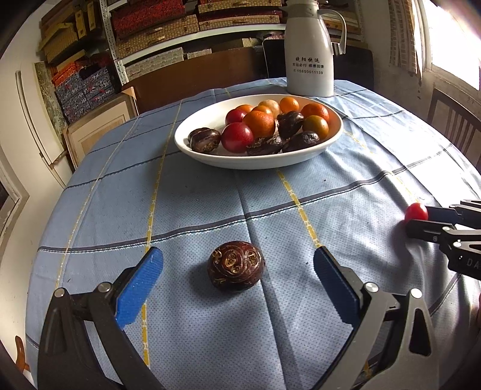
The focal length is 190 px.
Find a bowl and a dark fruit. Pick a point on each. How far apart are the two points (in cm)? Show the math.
Bowl: pixel (256, 160), depth ≈ 17.7 cm
Dark fruit: pixel (235, 265), depth ≈ 12.2 cm
Gap across the image ≈ 8.5 cm
Depth gap = 17.7 − 12.2 = 5.5 cm
Distance = √(gap across the image² + depth gap²) = √(8.5² + 5.5²) = 10.1 cm
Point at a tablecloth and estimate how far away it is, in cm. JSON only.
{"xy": [210, 191], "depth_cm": 21.1}
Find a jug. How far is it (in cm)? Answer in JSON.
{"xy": [309, 57], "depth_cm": 33.6}
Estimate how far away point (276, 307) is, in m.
0.11
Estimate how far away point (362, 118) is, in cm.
30.1
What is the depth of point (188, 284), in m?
0.14
